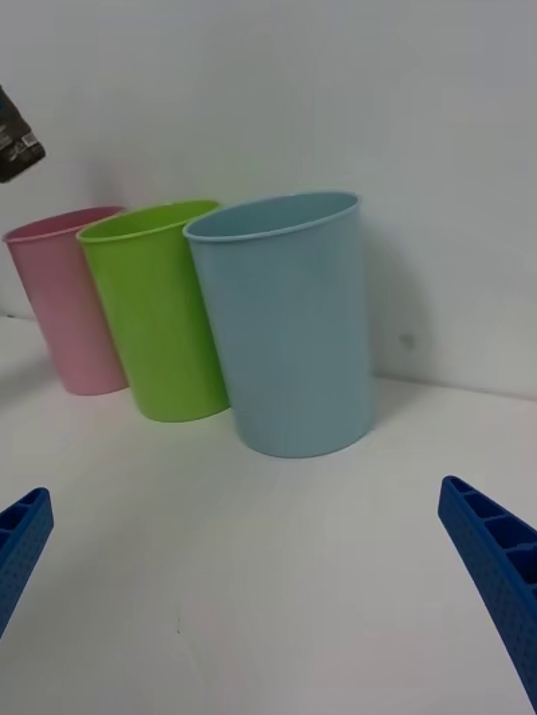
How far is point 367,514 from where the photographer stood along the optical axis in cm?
43.5

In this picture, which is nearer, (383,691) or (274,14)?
(383,691)

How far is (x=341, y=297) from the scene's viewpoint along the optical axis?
1.483ft

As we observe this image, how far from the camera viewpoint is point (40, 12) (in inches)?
26.23

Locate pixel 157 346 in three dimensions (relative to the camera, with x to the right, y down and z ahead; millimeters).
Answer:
(-120, -12, 569)

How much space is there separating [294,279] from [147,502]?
24.7 centimetres

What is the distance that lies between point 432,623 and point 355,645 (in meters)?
0.052

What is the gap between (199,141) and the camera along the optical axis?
616 mm

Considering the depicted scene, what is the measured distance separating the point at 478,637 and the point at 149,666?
210mm

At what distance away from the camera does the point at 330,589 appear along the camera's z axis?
1.232 ft

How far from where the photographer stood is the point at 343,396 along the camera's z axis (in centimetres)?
49.8

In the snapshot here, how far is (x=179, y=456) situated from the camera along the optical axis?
0.551 metres

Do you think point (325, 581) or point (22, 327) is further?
point (22, 327)

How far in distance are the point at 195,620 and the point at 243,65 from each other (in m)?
0.522

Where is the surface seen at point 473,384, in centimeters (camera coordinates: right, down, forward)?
(21.6, 2.8, 56.9)

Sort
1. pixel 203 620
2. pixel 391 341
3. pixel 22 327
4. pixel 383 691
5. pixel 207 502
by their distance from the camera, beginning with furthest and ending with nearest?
pixel 22 327
pixel 391 341
pixel 207 502
pixel 203 620
pixel 383 691

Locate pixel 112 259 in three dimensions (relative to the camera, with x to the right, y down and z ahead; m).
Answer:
(-0.159, -0.100, 0.528)

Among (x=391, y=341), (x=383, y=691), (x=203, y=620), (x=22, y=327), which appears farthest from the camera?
(x=22, y=327)

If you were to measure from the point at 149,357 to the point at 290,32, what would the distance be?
0.358 m

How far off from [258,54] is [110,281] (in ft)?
0.909

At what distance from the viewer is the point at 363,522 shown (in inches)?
16.79

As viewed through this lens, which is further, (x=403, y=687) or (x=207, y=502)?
(x=207, y=502)

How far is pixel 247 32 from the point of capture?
524 millimetres
